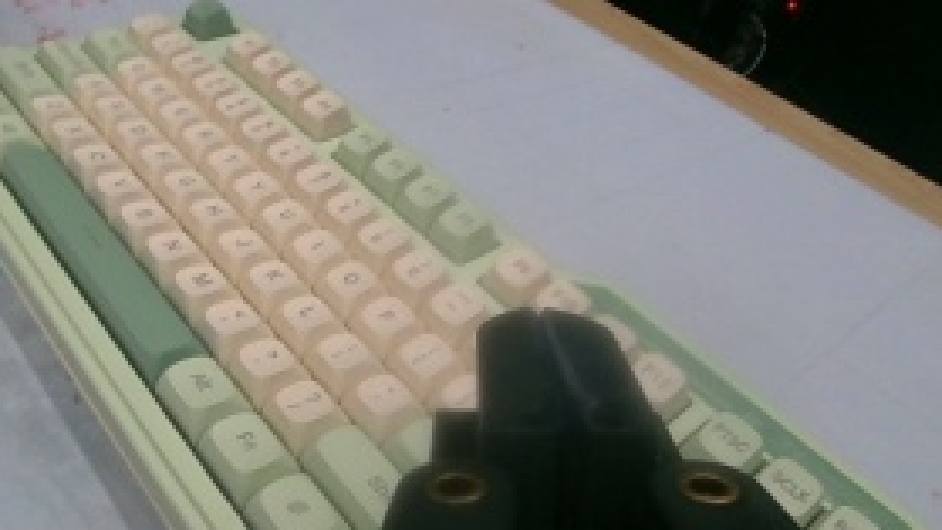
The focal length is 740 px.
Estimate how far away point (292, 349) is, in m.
0.21
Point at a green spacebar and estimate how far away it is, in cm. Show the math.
Pixel: (150, 329)
Edges: (71, 277), (120, 240)
Size in pixels = √((120 - 71)² + (277 - 240)²) = 61 px
Actual size ≈ 1.8 cm
Depth = focal length × actual size / size in pixels = 740 × 1.8 / 61 = 21.8 cm
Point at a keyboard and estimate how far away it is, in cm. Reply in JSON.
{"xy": [261, 271], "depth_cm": 22.5}
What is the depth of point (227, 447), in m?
0.18
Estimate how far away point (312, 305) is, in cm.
21.8
